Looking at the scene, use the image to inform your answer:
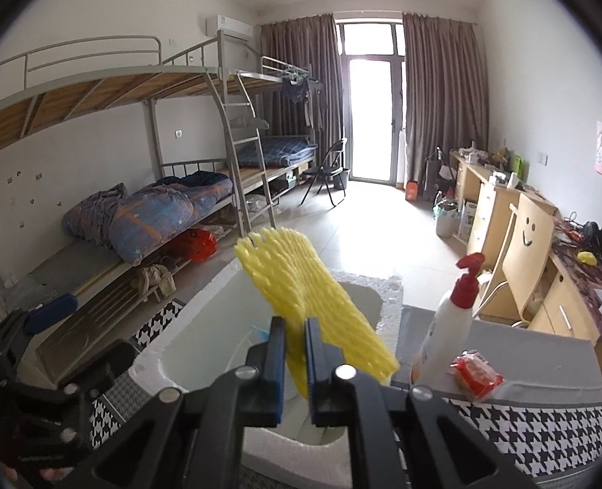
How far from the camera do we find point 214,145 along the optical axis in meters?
2.971

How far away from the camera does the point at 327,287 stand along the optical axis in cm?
13.8

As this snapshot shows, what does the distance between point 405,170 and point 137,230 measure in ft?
10.758

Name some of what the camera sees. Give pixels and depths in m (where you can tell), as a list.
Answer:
- red snack packet [477, 374]: 0.243 m
- yellow foam net sleeve [306, 292]

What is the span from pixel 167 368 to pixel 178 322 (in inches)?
1.58

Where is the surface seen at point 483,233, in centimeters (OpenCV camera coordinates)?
(128.7, -9.9, 142.4)

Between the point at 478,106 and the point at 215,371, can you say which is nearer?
the point at 215,371

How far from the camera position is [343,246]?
6.882ft

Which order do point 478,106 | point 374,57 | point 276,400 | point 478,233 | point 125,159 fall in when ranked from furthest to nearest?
1. point 374,57
2. point 478,106
3. point 125,159
4. point 478,233
5. point 276,400

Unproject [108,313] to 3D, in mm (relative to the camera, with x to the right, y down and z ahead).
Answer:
(-1293, 443, 1270)

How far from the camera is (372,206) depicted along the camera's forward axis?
2852 mm

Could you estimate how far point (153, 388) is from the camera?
0.409 feet

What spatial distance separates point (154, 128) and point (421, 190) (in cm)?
327.9

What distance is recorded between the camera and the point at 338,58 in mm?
2819

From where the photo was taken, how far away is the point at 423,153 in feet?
9.708

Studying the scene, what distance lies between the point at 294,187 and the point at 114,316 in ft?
9.086

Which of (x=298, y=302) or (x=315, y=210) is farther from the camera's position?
(x=315, y=210)

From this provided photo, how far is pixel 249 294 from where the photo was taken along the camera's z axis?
261 mm
